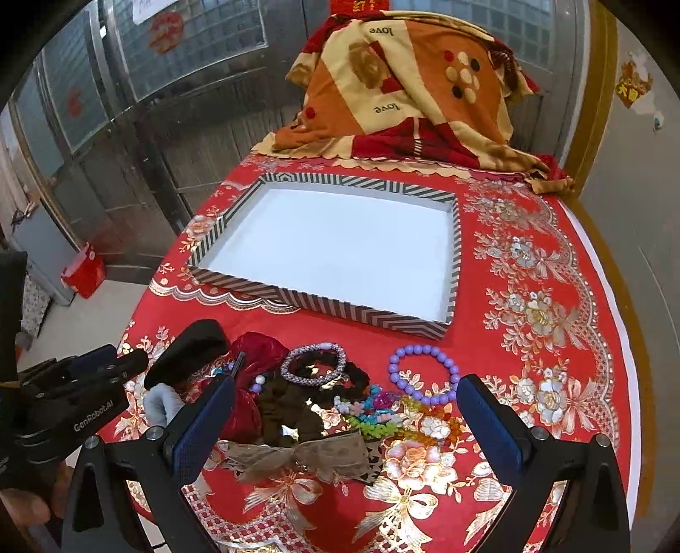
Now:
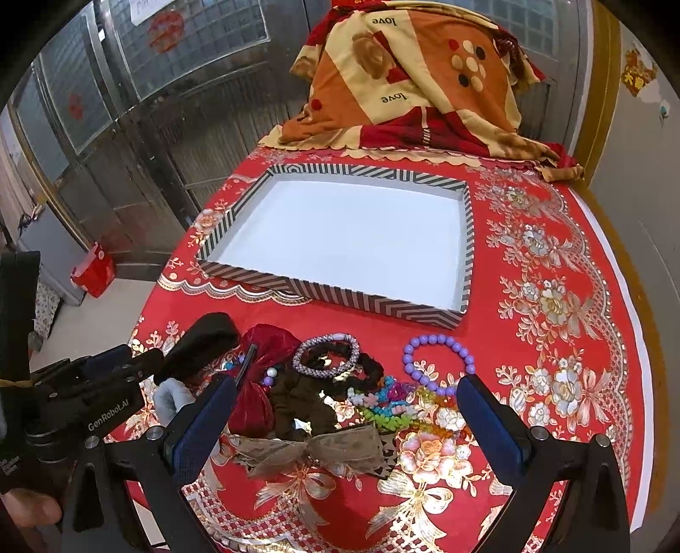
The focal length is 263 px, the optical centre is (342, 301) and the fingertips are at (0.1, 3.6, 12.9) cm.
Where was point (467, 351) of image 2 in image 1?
[452, 361]
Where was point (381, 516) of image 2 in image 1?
[367, 521]
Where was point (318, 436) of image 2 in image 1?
[305, 443]
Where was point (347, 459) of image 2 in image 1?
[333, 465]
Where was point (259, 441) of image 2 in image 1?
[247, 446]
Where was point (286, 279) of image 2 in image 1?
[275, 288]
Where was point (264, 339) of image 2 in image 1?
[253, 347]
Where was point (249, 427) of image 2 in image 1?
[238, 433]
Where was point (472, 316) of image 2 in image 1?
[457, 327]
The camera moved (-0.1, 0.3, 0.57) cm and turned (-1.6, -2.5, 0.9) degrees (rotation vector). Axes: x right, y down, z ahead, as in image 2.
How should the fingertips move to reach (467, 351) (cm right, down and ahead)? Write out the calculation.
Match in image 1: (452, 361)
Lens distortion: small
Without the rotation = (452, 361) rotated by (1.6, 2.5, -0.9) degrees = (466, 353)
Parallax in y = 353 − 351 = 2 px, too small to triangulate
Depth ≈ 23.0 cm
Right of the camera ≈ 12.1 cm
Down from the camera ≈ 4.8 cm
Offset = (right, down, depth) − fingertips = (12.1, 4.8, 23.0) − (0.1, 3.6, 12.9) = (12.0, 1.2, 10.1) cm
Between the fingers? no
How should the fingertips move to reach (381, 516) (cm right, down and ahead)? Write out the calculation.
Match in image 1: (367, 521)
Lens distortion: too large to triangulate
Depth ≈ 16.5 cm
Right of the camera ≈ 3.3 cm
Down from the camera ≈ 18.2 cm
Offset = (right, down, depth) − fingertips = (3.3, 18.2, 16.5) − (0.1, 3.6, 12.9) = (3.2, 14.6, 3.6) cm
Between the fingers? no
